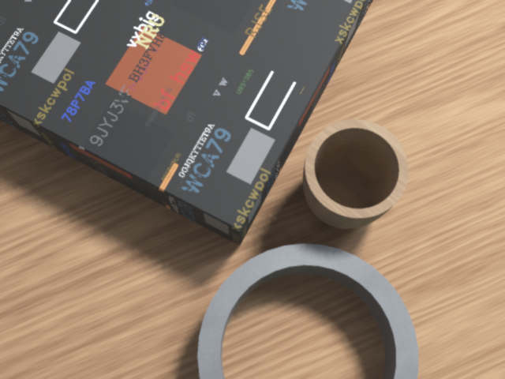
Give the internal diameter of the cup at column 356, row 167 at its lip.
3.7cm
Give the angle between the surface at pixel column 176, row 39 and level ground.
0 deg
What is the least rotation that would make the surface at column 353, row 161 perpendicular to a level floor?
13 deg
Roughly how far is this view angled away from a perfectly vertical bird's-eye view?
16 deg
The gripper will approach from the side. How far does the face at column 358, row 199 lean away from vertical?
90 deg
